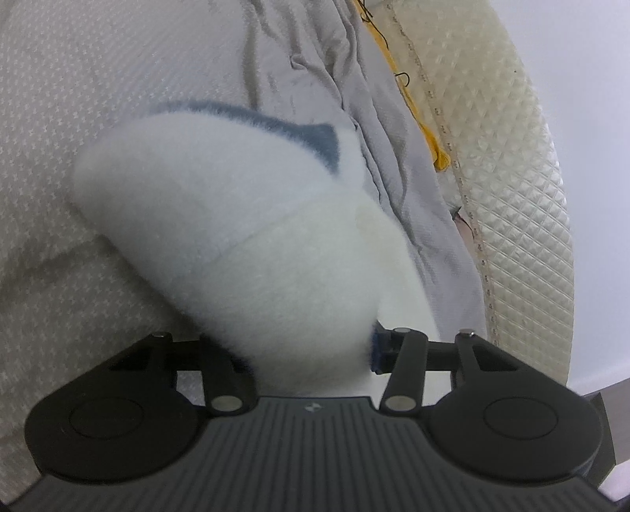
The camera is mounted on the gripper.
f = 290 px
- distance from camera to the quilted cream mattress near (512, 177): 78.0 cm
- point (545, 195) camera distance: 75.1 cm
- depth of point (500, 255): 86.5 cm
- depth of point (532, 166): 74.1 cm
